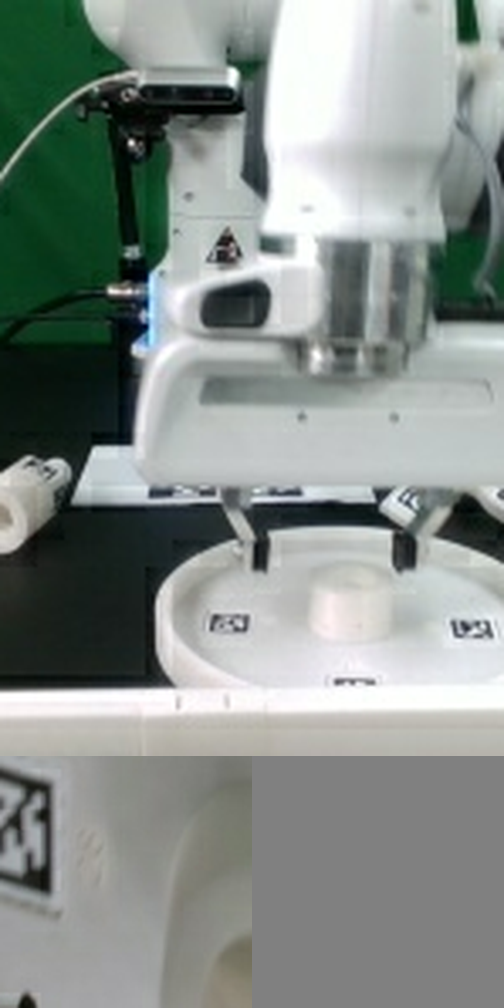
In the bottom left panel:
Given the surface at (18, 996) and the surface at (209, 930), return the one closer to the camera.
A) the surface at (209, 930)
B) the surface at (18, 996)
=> A
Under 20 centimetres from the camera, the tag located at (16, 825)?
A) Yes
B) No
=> A
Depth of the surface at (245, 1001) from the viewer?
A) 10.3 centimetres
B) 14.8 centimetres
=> A
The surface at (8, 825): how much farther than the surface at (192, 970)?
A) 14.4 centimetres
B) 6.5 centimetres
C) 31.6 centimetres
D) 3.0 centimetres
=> D
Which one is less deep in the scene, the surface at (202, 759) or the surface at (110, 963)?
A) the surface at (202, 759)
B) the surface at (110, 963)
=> A
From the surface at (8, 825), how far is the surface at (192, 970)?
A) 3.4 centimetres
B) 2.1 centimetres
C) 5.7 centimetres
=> C
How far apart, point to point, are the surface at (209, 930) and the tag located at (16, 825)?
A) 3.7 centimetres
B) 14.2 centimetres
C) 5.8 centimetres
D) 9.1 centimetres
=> C
